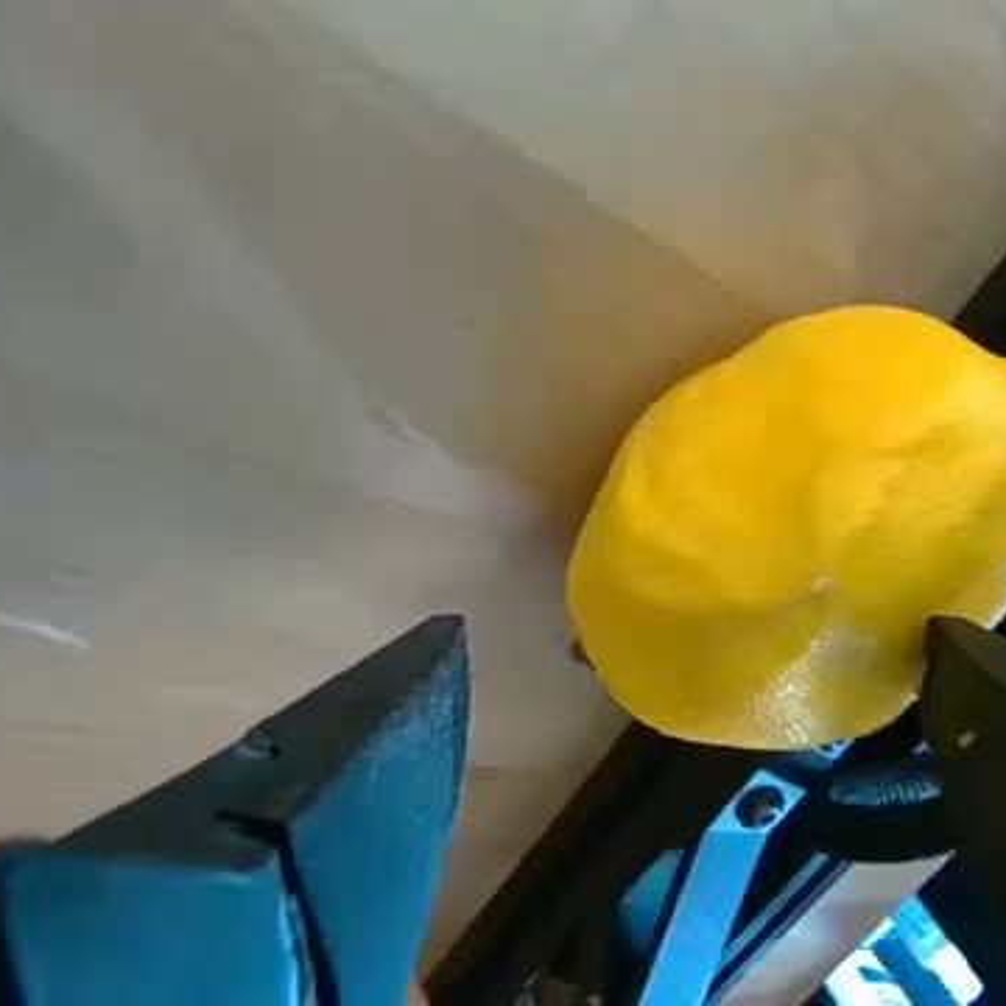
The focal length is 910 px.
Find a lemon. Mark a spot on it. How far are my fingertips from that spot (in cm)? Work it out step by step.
Where the fingertips would meet: at (718, 654), depth: about 10.9 cm
Lemon: at (825, 523), depth: about 10.0 cm
Ahead = object depth - fingertip depth = 10.0 - 10.9 = -0.9 cm
Right of the fingertips: about 1.1 cm
Down from the fingertips: about -1.6 cm
Straight-line distance = sqrt(ahead^2 + right^2 + down^2) = sqrt((-0.9)^2 + 1.1^2 + (-1.6)^2) = 2.1 cm
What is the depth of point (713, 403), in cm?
10.9
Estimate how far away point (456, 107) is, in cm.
9.4
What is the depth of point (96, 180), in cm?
8.6
